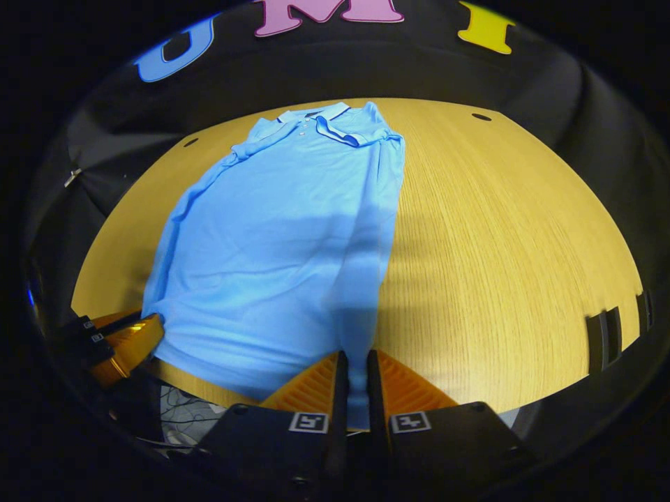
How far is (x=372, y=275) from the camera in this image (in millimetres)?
171

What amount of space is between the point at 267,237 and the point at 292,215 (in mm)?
37

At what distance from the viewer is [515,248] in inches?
6.64

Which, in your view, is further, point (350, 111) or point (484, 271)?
point (350, 111)

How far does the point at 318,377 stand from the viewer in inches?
4.20

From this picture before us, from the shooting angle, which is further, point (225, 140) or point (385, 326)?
point (225, 140)

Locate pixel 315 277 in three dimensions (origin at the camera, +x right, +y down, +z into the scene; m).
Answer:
(-0.016, 0.025, 0.180)

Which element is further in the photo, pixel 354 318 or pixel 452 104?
pixel 452 104

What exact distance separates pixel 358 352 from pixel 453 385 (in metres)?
0.076

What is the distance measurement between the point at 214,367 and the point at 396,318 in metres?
0.156

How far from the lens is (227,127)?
0.531 meters

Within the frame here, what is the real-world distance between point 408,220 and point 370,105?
38.3 centimetres

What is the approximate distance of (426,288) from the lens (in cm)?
16.3

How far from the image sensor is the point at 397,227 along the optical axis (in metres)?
0.203

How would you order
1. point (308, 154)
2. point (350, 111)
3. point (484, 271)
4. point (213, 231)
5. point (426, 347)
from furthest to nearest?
1. point (350, 111)
2. point (308, 154)
3. point (213, 231)
4. point (484, 271)
5. point (426, 347)

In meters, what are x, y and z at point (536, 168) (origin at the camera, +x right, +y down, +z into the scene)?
(0.347, -0.172, 0.245)

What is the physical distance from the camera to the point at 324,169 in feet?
0.891

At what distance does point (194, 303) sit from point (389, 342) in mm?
176

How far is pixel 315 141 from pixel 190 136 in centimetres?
64.1

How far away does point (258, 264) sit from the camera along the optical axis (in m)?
0.196

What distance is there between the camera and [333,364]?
12.1 cm

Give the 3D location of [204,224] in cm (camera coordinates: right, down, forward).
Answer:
(-16.2, -3.7, 24.2)

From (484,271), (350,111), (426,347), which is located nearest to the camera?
(426,347)
